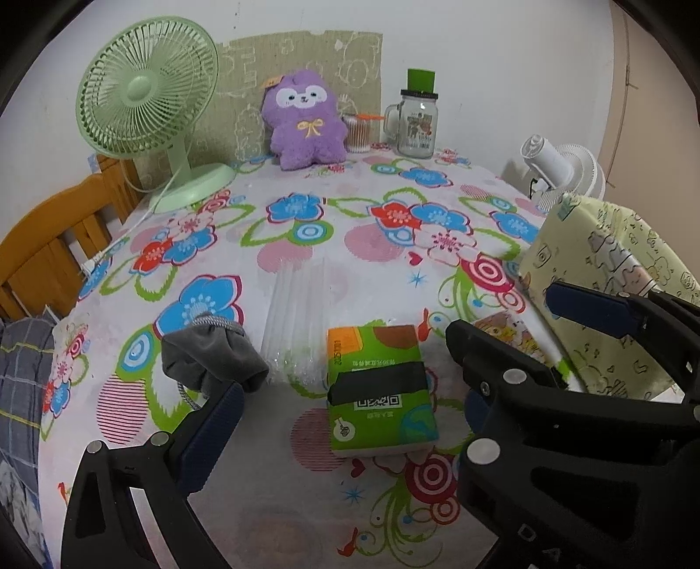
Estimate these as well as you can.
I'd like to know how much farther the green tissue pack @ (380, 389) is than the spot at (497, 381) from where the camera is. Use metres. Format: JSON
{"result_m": 0.065}

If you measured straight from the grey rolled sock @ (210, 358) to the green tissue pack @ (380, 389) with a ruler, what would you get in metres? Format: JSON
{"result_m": 0.088}

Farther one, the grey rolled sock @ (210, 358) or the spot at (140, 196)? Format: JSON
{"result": "spot at (140, 196)"}

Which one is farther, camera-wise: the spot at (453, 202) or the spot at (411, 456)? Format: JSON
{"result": "spot at (453, 202)"}

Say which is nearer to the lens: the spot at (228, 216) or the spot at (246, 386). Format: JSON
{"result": "spot at (246, 386)"}

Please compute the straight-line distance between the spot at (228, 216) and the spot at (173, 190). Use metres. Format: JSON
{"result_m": 0.170}

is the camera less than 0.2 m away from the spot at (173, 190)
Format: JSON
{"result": false}

